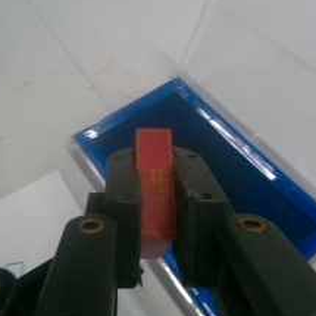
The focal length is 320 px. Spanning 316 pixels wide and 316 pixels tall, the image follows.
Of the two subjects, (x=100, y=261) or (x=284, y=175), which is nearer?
(x=100, y=261)

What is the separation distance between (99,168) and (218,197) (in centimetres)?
11.7

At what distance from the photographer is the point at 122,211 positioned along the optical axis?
0.08m

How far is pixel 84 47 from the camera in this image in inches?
10.24

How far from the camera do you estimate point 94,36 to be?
0.879ft

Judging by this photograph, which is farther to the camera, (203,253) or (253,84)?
(253,84)

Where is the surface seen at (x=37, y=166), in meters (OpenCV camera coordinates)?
(-0.079, 0.006, 0.202)

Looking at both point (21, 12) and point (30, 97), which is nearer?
point (30, 97)

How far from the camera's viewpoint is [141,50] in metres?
0.26

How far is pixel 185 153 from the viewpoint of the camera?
0.337 ft

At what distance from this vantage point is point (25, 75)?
0.24 metres

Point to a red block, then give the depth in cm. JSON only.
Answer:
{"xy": [154, 185], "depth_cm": 9.2}

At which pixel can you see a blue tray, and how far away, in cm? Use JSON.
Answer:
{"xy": [253, 180], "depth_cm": 18.2}

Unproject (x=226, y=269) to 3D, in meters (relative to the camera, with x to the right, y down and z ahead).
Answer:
(0.015, 0.025, 0.073)

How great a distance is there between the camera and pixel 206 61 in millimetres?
252

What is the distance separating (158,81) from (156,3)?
0.10 meters

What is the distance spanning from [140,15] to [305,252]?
0.23 metres

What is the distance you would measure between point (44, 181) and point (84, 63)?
4.20 inches

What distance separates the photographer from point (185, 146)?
0.19m
